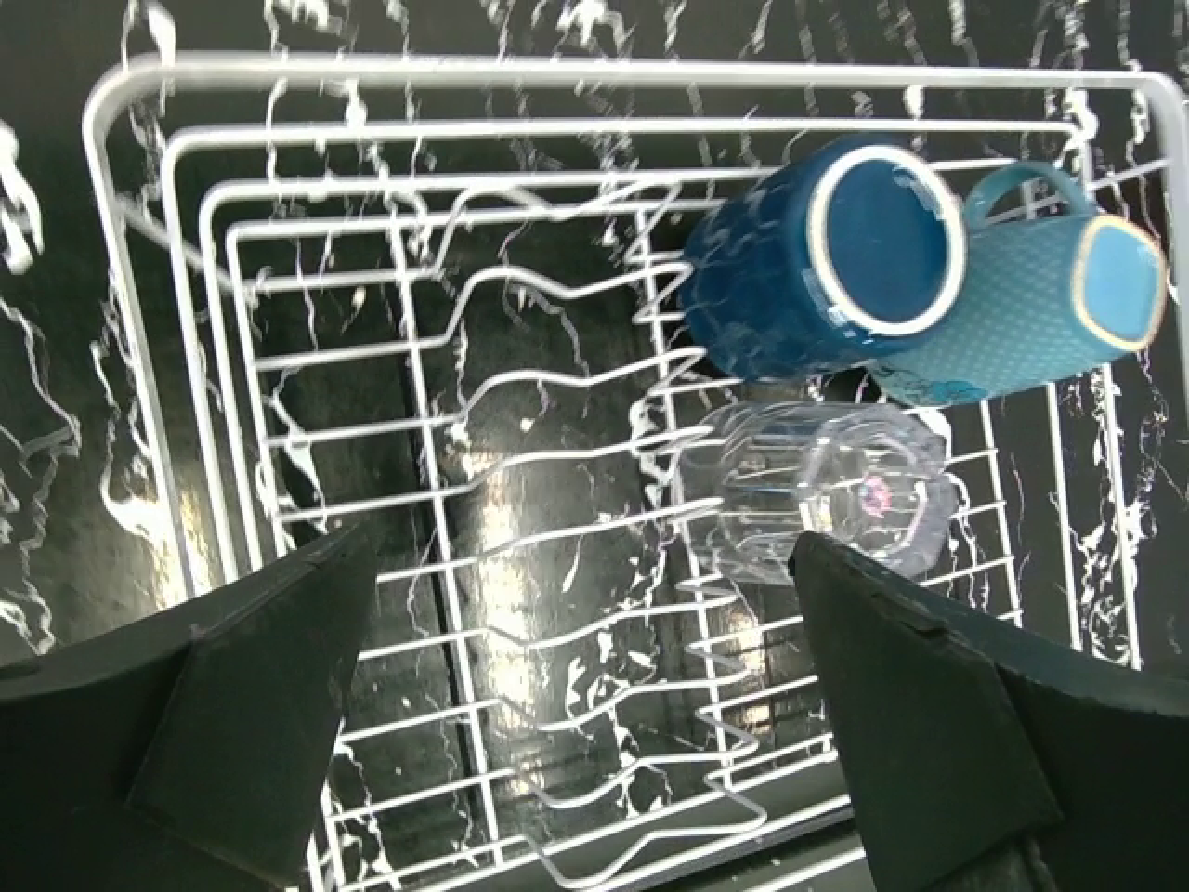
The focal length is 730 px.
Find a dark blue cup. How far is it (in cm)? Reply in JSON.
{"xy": [831, 264], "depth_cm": 25.7}
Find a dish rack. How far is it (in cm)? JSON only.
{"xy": [439, 162], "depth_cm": 31.7}
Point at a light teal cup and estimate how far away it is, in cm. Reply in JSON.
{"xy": [1063, 292], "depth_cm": 27.3}
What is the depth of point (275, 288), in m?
0.30
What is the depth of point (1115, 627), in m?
0.45
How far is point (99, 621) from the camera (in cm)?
27.7
